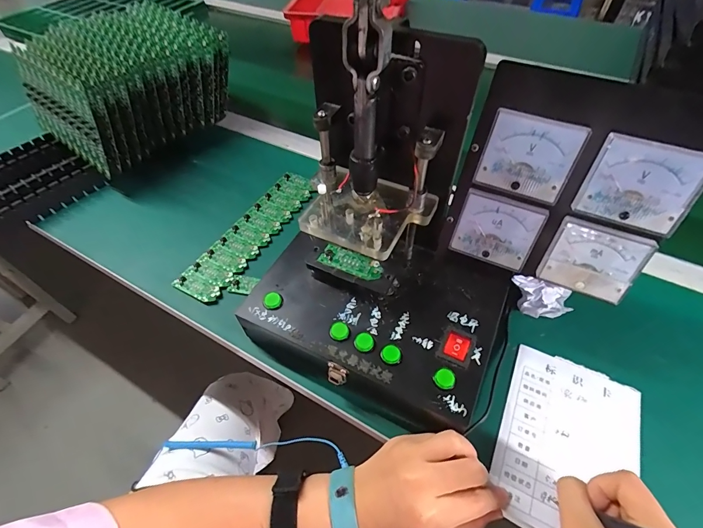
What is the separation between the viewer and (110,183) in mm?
489

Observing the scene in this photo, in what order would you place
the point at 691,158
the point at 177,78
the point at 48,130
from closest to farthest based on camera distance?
the point at 691,158
the point at 177,78
the point at 48,130

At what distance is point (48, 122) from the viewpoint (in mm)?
508

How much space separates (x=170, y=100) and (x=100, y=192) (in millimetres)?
161

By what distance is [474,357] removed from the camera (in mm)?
293

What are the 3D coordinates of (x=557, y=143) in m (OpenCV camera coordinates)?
(0.153, -0.089, 0.261)

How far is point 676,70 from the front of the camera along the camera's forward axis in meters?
0.525

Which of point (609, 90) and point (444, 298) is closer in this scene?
point (609, 90)

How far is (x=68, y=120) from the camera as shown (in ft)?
1.526

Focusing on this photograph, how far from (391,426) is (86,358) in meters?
1.133

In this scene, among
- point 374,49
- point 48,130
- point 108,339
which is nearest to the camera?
point 374,49

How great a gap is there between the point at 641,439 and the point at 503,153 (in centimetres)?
27.1

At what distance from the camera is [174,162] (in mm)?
518

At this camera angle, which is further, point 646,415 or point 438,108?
point 646,415

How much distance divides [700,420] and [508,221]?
0.796ft

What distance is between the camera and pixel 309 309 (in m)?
0.323

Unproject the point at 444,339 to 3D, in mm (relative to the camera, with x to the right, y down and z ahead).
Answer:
(79, 64, 301)

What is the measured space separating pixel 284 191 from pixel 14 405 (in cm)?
107.3

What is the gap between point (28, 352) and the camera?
105.8cm

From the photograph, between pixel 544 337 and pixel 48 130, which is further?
pixel 48 130

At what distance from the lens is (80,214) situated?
1.553 feet

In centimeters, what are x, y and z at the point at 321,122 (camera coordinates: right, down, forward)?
(-2.4, -11.2, 27.9)

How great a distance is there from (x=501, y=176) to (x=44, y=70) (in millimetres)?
563
